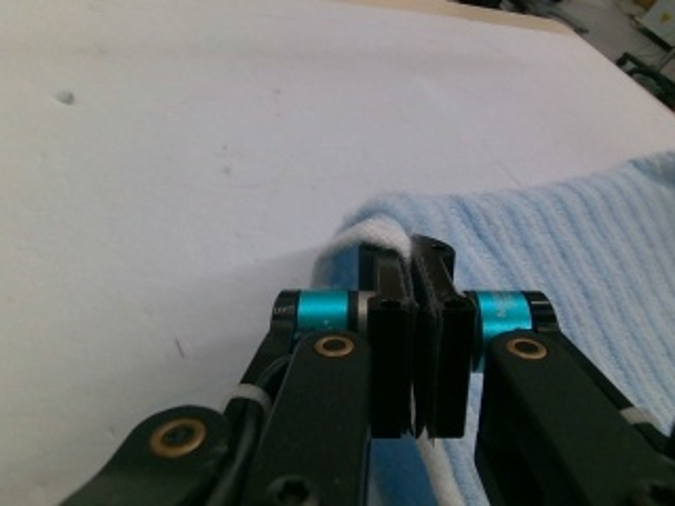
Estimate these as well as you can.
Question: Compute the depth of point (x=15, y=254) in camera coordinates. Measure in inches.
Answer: I'd say 4.7in.

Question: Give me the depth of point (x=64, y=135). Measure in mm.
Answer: Estimated at 150mm.

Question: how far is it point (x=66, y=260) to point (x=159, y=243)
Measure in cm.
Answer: The distance is about 2.4cm.

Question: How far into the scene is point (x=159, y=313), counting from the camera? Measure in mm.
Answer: 124mm or so.

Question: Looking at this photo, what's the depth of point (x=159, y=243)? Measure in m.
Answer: Approximately 0.138m.

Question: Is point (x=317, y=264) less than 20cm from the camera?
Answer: Yes

